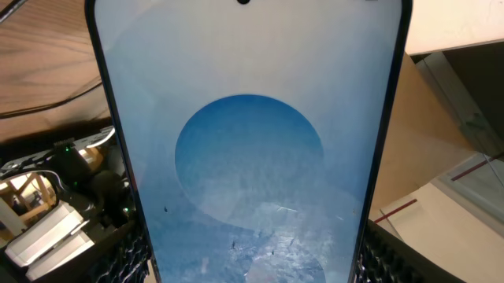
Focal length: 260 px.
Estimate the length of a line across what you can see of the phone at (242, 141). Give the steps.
Real size ≈ 7.9 cm
Endpoints: (119, 141), (383, 141)
Size in the image = 383 - 119 = 264 px
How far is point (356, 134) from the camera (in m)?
0.074
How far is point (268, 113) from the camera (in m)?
0.073
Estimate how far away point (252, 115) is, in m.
0.073
